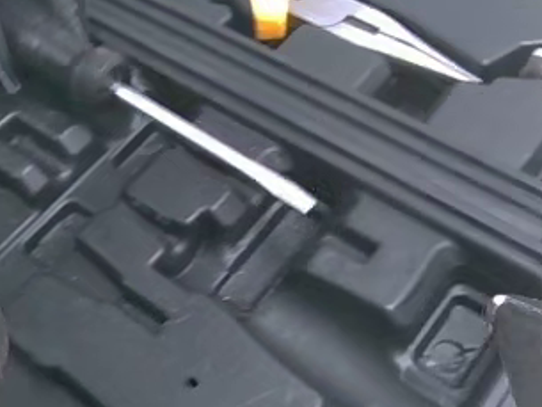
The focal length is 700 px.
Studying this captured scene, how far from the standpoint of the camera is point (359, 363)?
167mm

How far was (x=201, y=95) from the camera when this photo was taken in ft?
0.684

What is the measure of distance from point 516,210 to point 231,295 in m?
0.073

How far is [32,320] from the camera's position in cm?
17.2

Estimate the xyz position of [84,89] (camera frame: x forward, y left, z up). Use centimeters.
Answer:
(20.9, 5.6, 3.4)

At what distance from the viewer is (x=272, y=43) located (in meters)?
0.230

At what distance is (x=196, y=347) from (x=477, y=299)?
0.069 metres

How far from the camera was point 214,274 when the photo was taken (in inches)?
7.18

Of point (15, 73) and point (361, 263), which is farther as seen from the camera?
point (15, 73)

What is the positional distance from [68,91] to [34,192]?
34mm

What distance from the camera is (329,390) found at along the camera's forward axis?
16.3 centimetres

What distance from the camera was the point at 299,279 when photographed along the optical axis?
0.177 meters

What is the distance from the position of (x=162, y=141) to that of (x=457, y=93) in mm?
84

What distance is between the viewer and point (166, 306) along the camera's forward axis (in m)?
0.175

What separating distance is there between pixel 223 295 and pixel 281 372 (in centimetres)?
2.8

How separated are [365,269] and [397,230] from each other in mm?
14

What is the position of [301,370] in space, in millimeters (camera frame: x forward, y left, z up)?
(165, -7, -40)

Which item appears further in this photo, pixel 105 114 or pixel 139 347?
pixel 105 114

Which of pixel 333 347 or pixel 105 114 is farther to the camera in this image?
pixel 105 114

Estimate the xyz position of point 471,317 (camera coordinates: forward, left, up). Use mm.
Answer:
(170, -48, -28)

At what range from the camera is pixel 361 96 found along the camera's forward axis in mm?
199
